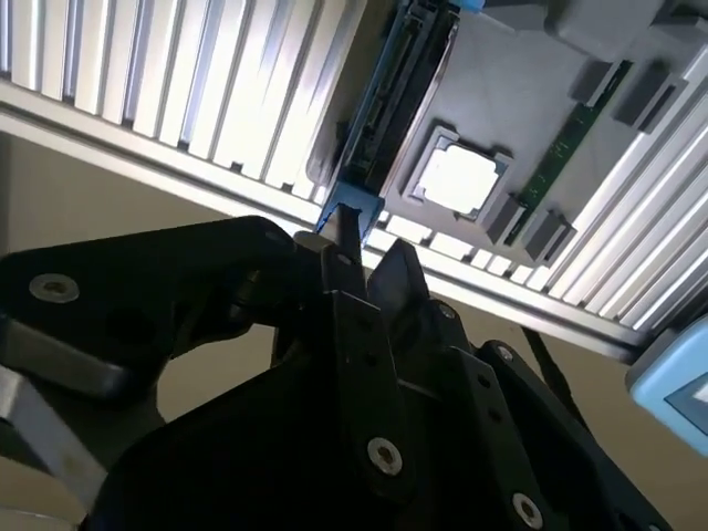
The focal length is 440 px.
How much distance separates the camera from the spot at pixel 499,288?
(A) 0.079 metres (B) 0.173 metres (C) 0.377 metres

C

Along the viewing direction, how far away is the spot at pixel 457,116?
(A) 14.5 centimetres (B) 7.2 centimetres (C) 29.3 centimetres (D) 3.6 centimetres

C

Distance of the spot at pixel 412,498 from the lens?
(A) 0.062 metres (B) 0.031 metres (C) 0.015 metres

A

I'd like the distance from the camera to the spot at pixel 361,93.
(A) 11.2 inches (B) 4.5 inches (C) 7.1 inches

A

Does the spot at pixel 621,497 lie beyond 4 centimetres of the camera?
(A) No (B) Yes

B

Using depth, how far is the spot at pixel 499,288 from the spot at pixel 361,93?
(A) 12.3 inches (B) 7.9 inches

B

